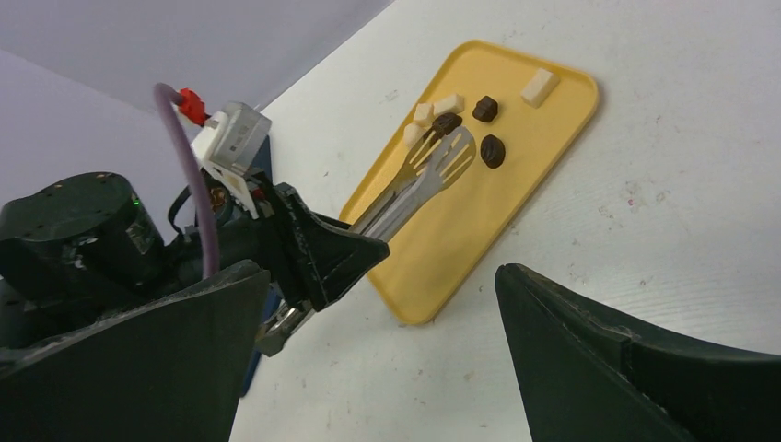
How far apart are the jaw tips and the yellow tray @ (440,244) in centimetres? Round it.
29 centimeters
From this vantage point, how far off is the dark chocolate @ (492,146) in centimetres? Round it.
41 centimeters
In which direction and by how much should the end effector translate sideways to align with the dark chocolate @ (492,146) in centimetres? Round it.
11 centimeters right
